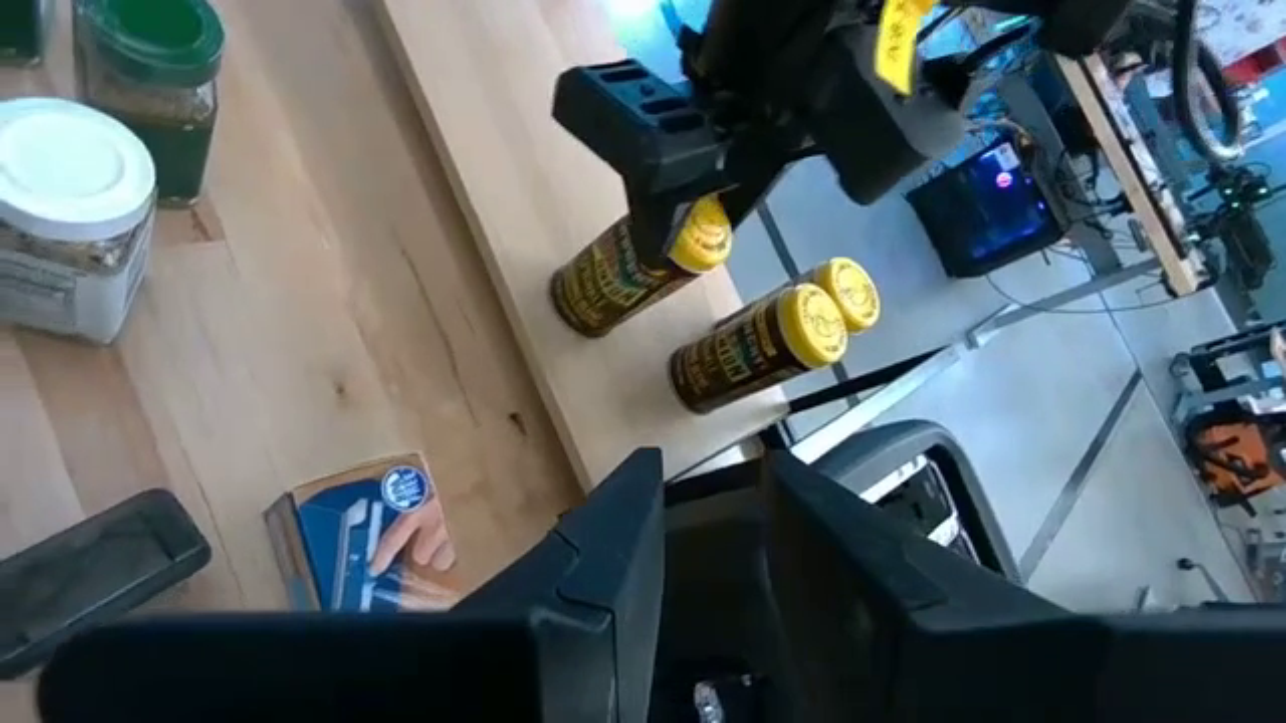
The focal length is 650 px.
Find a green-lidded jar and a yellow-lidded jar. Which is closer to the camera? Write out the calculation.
Green-lidded jar: at (149, 41), depth ≈ 23.3 cm
Yellow-lidded jar: at (784, 340), depth ≈ 36.1 cm
Compare the depths: 23.3 < 36.1
Closer to the camera: green-lidded jar
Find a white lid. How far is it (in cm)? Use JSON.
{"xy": [77, 171], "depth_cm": 20.6}
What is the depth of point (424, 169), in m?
0.42
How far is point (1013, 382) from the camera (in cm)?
314.4
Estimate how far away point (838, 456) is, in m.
0.32
